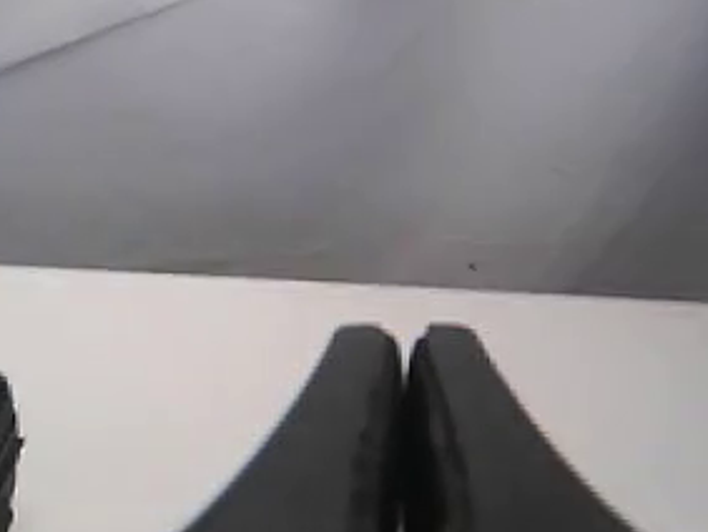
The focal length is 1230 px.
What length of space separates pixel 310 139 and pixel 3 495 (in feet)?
1.81

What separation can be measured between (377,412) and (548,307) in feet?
2.07

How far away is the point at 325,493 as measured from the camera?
3.38 inches

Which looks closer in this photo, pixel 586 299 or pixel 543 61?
pixel 586 299

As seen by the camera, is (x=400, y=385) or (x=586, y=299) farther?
(x=586, y=299)

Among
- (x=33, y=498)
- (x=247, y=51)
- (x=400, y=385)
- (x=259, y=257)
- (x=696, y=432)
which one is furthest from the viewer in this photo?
(x=259, y=257)

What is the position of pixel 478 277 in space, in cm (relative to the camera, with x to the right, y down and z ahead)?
(10.6, 0.9, 106.0)

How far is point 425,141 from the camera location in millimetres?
1006

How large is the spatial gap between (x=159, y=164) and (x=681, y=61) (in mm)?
430

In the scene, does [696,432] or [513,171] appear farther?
[513,171]

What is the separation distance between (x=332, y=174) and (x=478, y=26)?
0.563ft

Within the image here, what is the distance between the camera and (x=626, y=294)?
3.490 ft

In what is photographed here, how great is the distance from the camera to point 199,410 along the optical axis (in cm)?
60.1

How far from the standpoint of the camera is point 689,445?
0.59 metres

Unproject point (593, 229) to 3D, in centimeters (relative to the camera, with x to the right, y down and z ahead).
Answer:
(20.2, -3.1, 103.8)

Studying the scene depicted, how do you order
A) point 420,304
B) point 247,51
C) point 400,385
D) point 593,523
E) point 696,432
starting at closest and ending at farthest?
1. point 593,523
2. point 400,385
3. point 696,432
4. point 420,304
5. point 247,51

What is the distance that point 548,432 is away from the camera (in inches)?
23.37

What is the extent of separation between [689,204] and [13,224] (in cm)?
56.1

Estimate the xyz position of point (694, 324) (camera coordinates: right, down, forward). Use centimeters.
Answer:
(19.3, 3.3, 70.6)

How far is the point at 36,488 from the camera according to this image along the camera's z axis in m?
0.54

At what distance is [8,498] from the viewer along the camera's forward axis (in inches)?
19.91

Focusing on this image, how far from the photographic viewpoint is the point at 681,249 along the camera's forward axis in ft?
3.42
